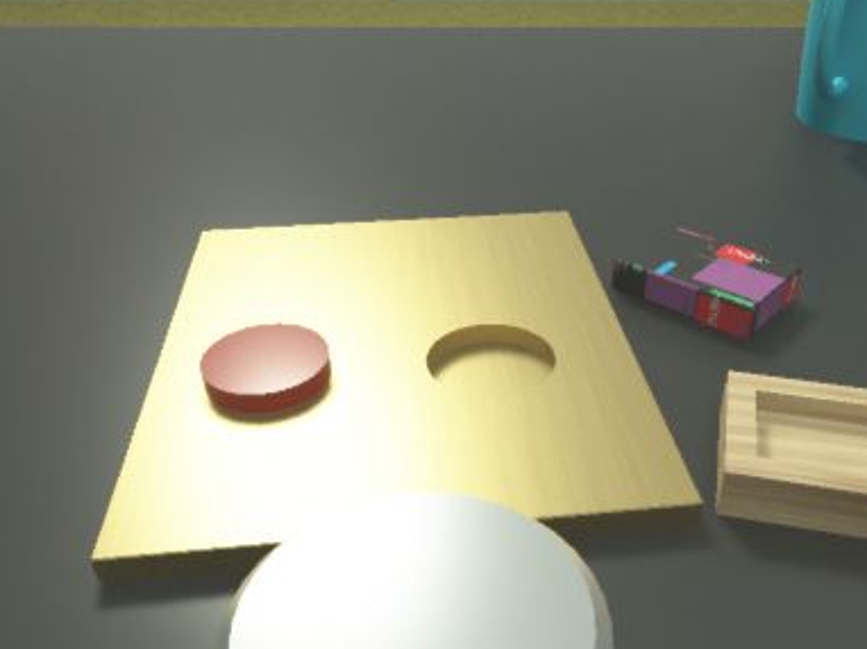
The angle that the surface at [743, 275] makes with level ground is 0°.
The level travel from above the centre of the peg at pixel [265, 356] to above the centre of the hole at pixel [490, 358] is 7.9 cm.
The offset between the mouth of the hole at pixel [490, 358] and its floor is 0.8 cm.
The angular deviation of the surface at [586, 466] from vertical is 90°.
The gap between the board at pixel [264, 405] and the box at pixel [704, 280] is 0.8 cm.
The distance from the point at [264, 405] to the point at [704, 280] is 17.9 cm.
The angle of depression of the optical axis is 32°.
